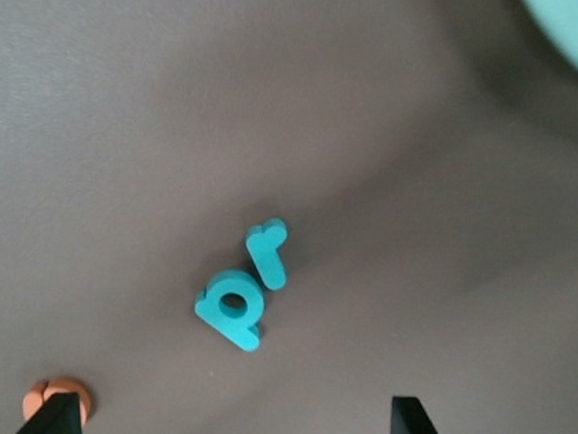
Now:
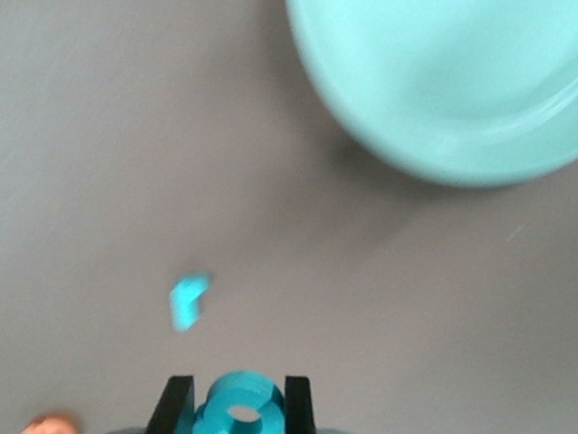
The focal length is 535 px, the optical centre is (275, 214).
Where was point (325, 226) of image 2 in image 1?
[458, 180]
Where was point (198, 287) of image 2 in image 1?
[278, 240]
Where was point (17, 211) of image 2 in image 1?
[48, 102]
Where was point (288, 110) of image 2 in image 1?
[439, 8]
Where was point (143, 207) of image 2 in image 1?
[220, 119]
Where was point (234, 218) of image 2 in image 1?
[340, 152]
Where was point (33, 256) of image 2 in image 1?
[62, 169]
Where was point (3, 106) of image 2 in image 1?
out of view
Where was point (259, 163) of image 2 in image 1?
[386, 78]
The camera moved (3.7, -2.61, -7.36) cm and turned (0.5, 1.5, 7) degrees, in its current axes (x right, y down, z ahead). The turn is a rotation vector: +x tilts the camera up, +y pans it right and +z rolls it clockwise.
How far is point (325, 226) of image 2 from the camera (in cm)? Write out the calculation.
Same point in image 1: (458, 180)
Lens distortion: small
Corrected for the turn = (458, 180) rotated by (-0.5, -1.5, -7) degrees = (437, 164)
Parallax in x = 437 − 325 = 112 px
Pixels from centre = 437 − 275 = 162 px
Depth = (focal length × move right − pixels from centre × move ahead) ÷ parallax = (535 × 3.7 − 162 × (-7.36)) ÷ 112 = (1979.5 − (-1192.32)) ÷ 112 = 3171.82 ÷ 112 = 28.3 cm
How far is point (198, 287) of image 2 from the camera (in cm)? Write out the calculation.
Same point in image 1: (278, 240)
Lens distortion: small
Corrected for the turn = (278, 240) rotated by (-0.5, -1.5, -7) degrees = (267, 245)
Parallax in x = 267 − 198 = 69 px
Pixels from centre = 267 − 275 = -8 px
Depth = (focal length × move right − pixels from centre × move ahead) ÷ parallax = (535 × 3.7 − (-8) × (-7.36)) ÷ 69 = (1979.5 − 58.88) ÷ 69 = 1920.62 ÷ 69 = 27.8 cm
